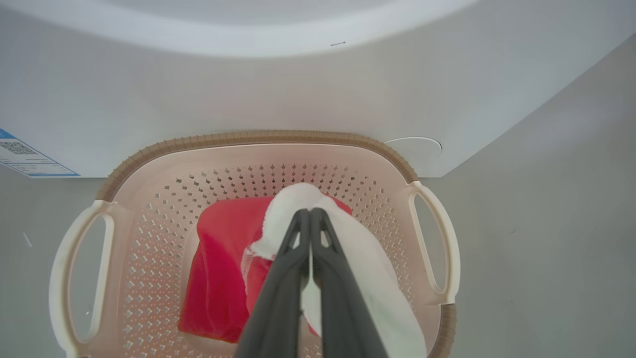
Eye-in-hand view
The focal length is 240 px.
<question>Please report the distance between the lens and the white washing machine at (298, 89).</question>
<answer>18.2 cm</answer>
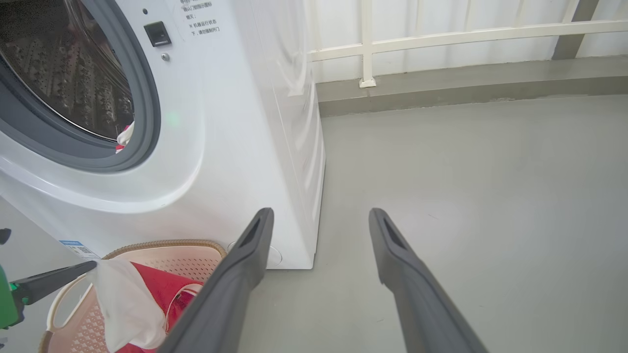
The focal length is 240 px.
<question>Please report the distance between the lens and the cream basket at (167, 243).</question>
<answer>43.0 cm</answer>
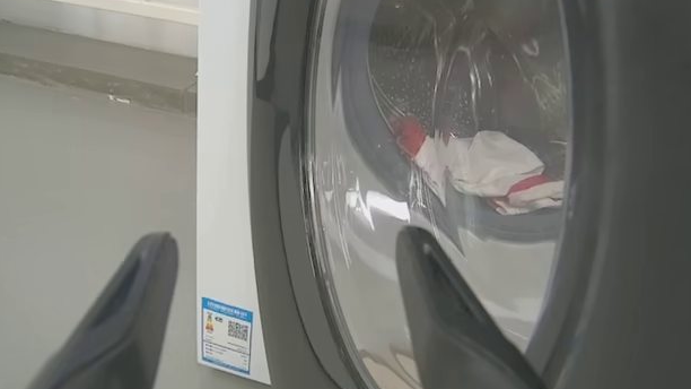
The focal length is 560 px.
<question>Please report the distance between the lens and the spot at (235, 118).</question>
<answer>48.1 cm</answer>
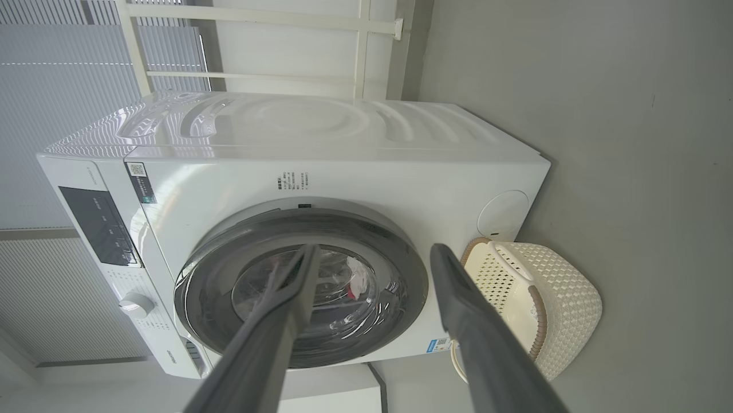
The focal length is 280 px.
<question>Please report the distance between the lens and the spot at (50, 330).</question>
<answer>147.6 cm</answer>
